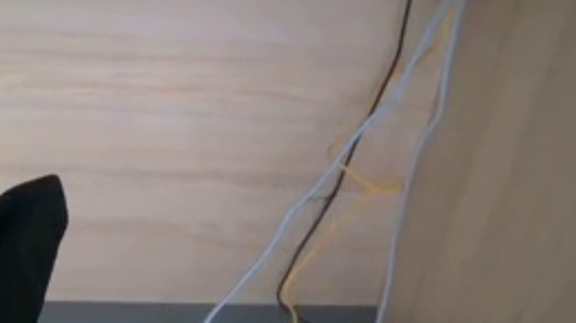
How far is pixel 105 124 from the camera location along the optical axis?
102.6cm

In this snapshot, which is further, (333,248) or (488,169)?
(333,248)

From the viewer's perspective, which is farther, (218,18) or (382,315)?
(382,315)

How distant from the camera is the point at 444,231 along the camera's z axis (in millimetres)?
925

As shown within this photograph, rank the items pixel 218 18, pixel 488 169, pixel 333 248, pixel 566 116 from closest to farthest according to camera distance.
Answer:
pixel 566 116, pixel 488 169, pixel 218 18, pixel 333 248

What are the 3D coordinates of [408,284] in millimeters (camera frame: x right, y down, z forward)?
(180, 182, 1075)

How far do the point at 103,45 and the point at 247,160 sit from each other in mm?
256

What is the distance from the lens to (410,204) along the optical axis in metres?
1.094

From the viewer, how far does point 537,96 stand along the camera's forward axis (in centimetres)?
67.9

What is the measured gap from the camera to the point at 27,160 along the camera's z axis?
1.074 meters

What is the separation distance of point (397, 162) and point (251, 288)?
37.8cm

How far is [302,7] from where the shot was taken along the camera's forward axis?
0.903 metres

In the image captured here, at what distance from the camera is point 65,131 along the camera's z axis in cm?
103.6

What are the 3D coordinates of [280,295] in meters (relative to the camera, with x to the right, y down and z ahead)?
(-0.009, 0.236, 1.281)

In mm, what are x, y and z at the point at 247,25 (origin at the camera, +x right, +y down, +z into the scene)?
(-46, -162, 922)

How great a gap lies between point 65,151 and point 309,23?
1.303ft

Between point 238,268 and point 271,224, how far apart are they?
0.126 metres

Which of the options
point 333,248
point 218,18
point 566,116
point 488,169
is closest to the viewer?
point 566,116

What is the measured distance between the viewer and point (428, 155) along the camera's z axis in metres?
1.008

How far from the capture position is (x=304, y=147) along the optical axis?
1049mm

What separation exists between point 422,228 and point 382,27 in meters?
0.284

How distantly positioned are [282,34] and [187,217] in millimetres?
364
